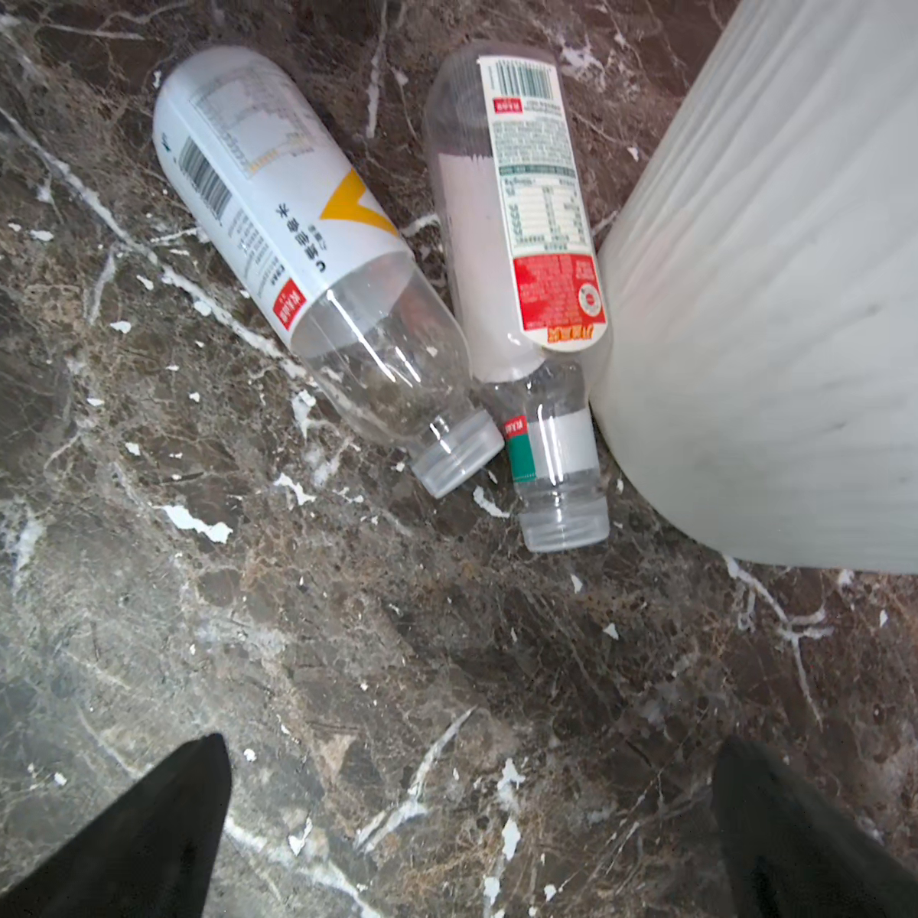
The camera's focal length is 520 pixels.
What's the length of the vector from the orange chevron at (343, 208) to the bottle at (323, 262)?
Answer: Approximately 23 millimeters.
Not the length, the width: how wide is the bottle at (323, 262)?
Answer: Best guess: 61 millimeters.
